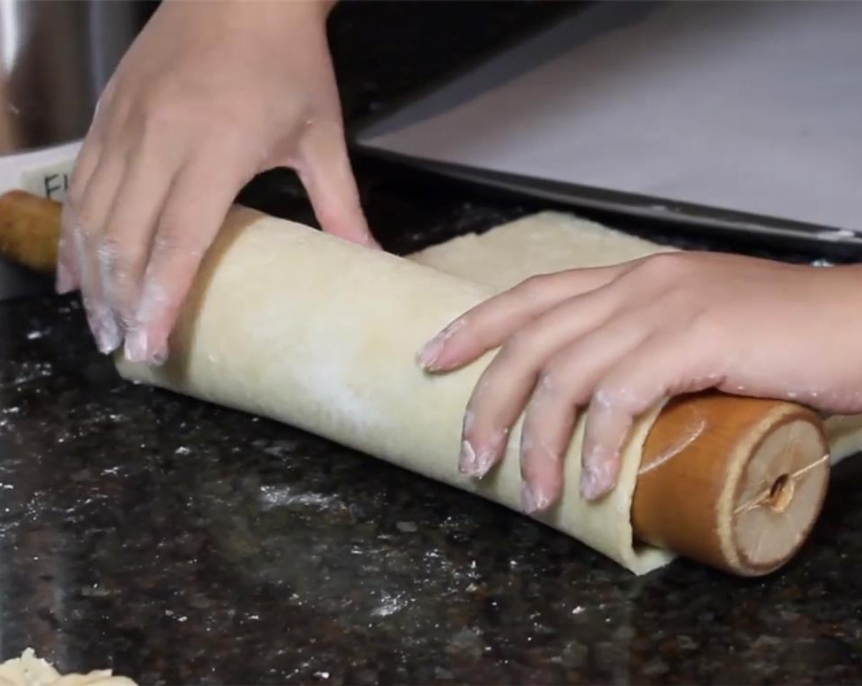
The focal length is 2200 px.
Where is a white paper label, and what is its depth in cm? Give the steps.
Position in the image: (48, 179)
Edges: (21, 187), (71, 173)
Span in pixels = √((71 − 21)² + (187 − 173)²) = 52 px
True span ≈ 2.7 cm
Depth = focal length × true span ÷ span in pixels = 2200 × 2.7 ÷ 52 = 114.2 cm
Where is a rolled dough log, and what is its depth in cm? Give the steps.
Position in the image: (359, 362)
Edges: (199, 276), (669, 557)
Span in pixels = √((669 − 199)² + (557 − 276)²) = 548 px
True span ≈ 23.2 cm
Depth = focal length × true span ÷ span in pixels = 2200 × 23.2 ÷ 548 = 93.1 cm
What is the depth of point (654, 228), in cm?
114.3
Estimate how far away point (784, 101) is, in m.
1.304
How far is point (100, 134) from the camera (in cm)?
103.4
